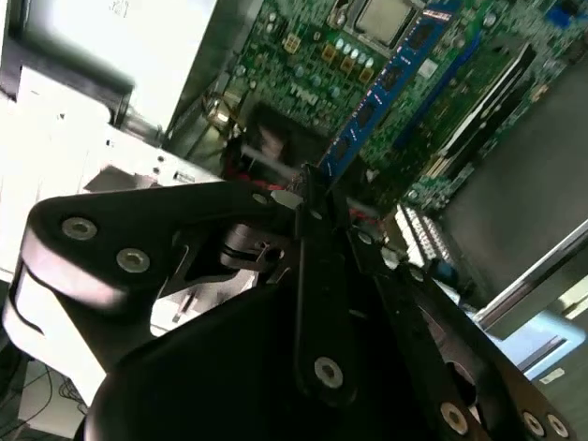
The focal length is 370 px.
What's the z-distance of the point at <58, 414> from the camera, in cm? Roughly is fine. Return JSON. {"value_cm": 186}
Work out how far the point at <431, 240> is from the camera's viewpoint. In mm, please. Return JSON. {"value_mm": 334}
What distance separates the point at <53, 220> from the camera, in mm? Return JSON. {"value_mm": 73}
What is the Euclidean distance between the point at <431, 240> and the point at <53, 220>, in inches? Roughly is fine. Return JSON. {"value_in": 12}
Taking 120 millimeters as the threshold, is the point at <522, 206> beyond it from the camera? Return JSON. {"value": true}
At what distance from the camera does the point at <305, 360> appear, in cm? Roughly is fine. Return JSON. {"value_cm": 7}
